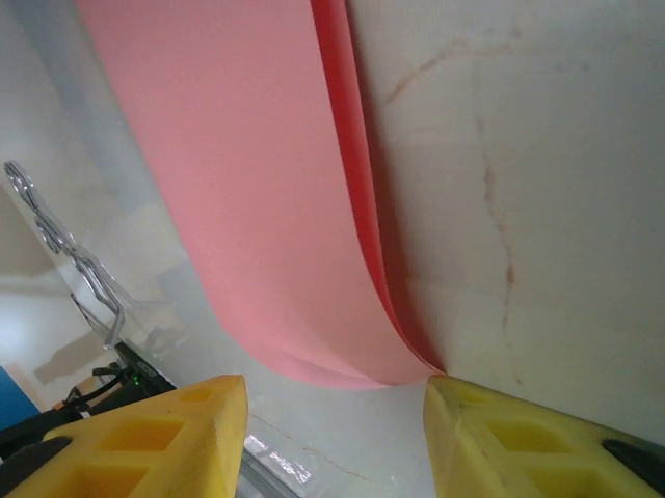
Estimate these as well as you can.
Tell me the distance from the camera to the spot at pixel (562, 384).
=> 0.07 m.
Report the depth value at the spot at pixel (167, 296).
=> 0.23 m.
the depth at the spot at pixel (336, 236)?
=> 0.09 m.
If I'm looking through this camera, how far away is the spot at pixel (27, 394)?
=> 0.62 m.
